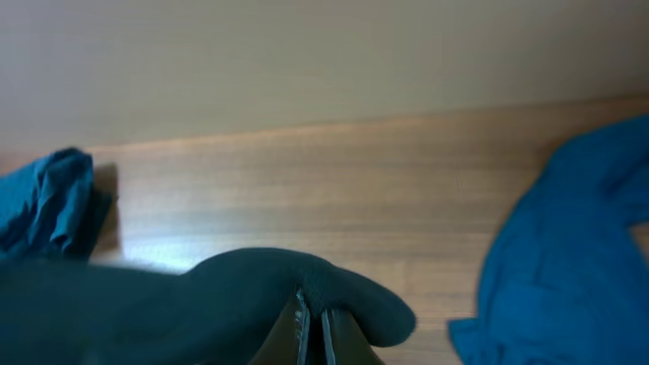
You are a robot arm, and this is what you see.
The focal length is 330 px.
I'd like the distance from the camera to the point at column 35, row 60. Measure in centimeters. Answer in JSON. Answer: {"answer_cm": 53.3}
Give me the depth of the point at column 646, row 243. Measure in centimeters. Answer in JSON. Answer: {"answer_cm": 45.2}
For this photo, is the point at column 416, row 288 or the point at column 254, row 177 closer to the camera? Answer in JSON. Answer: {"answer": "point at column 416, row 288"}
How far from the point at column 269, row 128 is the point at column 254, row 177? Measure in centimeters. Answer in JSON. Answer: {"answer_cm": 12.0}
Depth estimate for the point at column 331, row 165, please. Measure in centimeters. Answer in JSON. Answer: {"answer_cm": 61.9}
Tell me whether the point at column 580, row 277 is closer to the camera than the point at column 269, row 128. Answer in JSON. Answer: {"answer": true}
